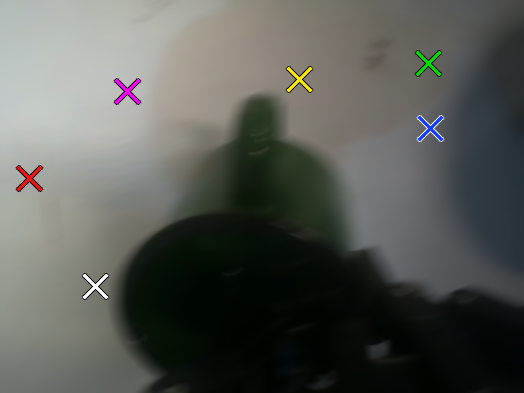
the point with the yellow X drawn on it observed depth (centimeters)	23.7
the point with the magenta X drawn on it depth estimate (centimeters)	24.2
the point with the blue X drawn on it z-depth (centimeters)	23.7
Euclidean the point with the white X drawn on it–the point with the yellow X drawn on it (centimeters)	14.7
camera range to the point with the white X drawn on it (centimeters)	25.7
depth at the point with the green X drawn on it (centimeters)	23.4
